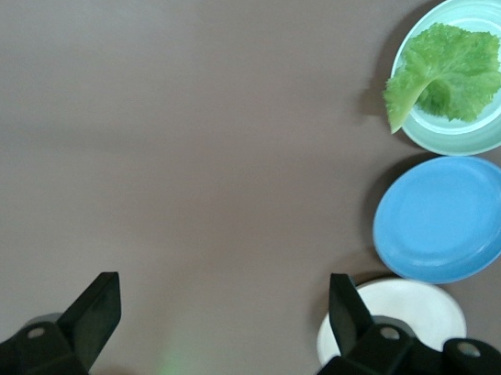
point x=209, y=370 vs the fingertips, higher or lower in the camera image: lower
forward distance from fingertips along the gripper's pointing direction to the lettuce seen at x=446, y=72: 280 mm
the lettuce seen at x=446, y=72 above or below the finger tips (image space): above
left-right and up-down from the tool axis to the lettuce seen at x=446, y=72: right: 253 mm and up: 143 mm
